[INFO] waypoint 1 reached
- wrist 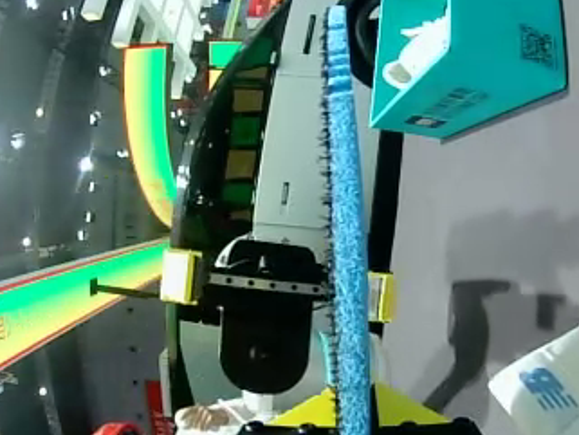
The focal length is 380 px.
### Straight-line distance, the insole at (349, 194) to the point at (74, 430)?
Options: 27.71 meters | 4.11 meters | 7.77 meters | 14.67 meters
7.77 meters

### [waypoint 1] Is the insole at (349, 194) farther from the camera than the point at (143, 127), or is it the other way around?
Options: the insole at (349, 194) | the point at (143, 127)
the point at (143, 127)

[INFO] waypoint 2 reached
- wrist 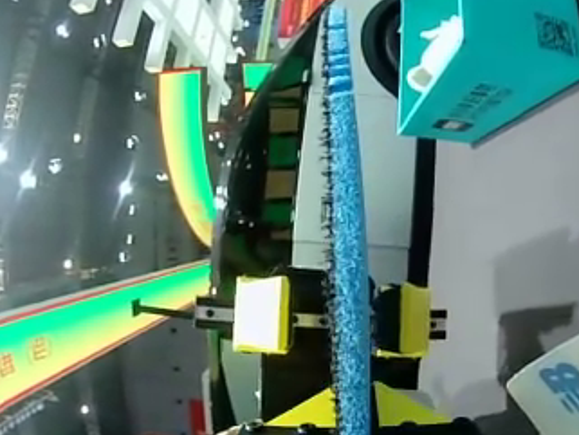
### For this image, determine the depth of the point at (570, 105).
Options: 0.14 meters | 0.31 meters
0.31 meters

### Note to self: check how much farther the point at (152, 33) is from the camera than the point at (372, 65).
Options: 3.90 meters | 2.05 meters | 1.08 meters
3.90 meters

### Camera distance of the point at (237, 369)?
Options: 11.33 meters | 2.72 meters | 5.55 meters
2.72 meters

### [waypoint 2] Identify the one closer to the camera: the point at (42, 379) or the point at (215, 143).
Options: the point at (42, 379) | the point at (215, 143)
the point at (42, 379)

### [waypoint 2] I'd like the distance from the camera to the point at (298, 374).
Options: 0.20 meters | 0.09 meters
0.20 meters

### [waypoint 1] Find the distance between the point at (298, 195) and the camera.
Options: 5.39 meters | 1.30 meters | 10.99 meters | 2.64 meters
2.64 meters

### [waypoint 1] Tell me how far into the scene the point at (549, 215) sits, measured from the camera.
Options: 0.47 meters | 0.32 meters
0.32 meters

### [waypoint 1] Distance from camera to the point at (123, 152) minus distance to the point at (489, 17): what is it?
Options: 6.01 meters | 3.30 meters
6.01 meters

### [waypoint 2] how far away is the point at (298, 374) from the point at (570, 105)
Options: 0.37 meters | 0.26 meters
0.37 meters

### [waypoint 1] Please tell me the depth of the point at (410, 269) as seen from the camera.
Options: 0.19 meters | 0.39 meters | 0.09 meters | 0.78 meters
0.78 meters

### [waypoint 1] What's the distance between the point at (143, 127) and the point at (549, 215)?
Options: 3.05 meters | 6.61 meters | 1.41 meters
6.61 meters

